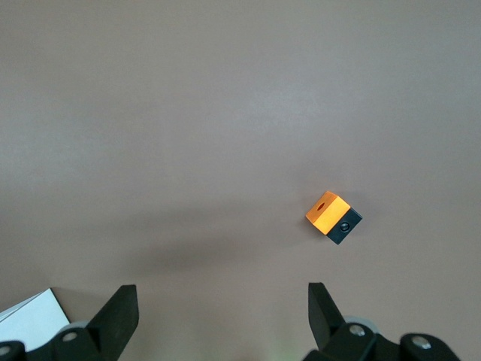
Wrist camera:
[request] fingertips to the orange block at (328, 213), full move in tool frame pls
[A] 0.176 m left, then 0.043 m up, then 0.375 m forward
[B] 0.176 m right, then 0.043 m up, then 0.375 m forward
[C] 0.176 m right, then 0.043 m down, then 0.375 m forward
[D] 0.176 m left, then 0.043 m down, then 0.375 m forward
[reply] C
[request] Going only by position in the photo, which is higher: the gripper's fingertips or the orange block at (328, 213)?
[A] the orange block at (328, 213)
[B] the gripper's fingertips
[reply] A
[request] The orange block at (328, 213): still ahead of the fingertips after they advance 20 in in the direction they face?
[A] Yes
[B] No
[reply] B
